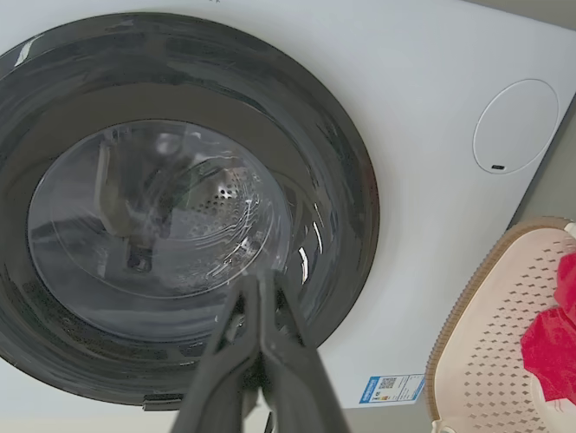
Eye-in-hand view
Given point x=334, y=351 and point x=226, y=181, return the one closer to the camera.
point x=226, y=181

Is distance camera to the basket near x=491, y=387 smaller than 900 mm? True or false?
true

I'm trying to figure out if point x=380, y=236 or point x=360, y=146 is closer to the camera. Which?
point x=360, y=146

